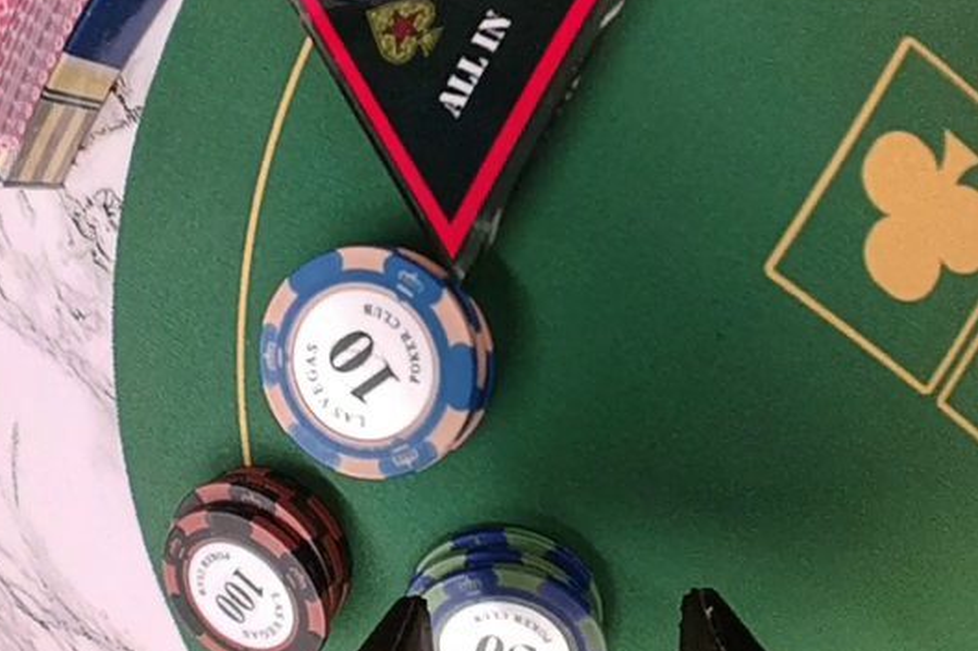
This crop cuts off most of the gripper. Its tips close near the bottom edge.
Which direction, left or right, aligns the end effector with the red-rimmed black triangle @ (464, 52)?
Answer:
left
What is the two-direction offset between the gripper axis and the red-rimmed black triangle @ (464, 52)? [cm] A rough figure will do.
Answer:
2 cm to the left / 8 cm up
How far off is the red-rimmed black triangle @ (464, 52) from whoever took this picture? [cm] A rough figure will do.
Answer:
roughly 10 cm
